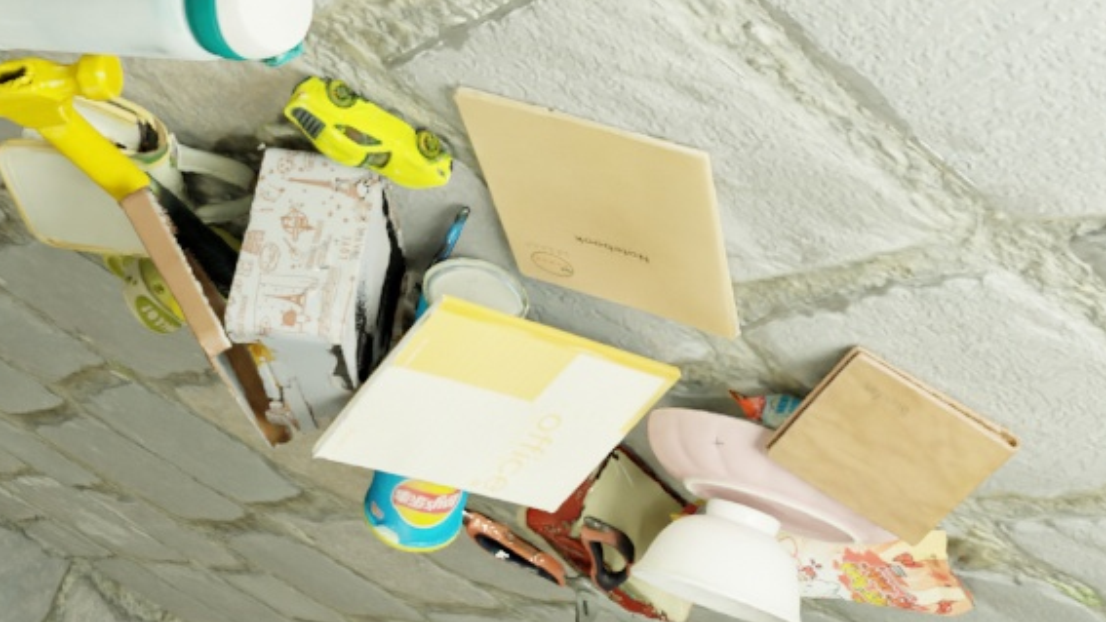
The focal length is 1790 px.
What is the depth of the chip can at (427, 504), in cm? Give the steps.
Opposite edges: (486, 260), (397, 549)
Actual span across the view ≈ 20.2 cm
Span in pixels = √((486 - 397)² + (549 - 260)²) = 302 px
Distance = focal length · actual span / span in pixels = 1790 · 20.2 / 302 = 119.7 cm
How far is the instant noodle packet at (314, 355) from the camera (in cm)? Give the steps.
Opposite edges: (249, 348), (386, 350)
Actual span across the view ≈ 10.1 cm
Span in pixels = √((386 - 249)² + (350 - 348)²) = 137 px
Distance = focal length · actual span / span in pixels = 1790 · 10.1 / 137 = 132.0 cm
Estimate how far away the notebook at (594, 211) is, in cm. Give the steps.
Opposite edges: (454, 91), (738, 335)
Actual span across the view ≈ 21.4 cm
Span in pixels = √((738 - 454)² + (335 - 91)²) = 374 px
Distance = focal length · actual span / span in pixels = 1790 · 21.4 / 374 = 102.4 cm
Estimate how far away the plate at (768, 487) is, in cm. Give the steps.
Opposite edges: (648, 440), (893, 535)
Actual span across the view ≈ 17.4 cm
Span in pixels = √((893 - 648)² + (535 - 440)²) = 263 px
Distance = focal length · actual span / span in pixels = 1790 · 17.4 / 263 = 118.4 cm
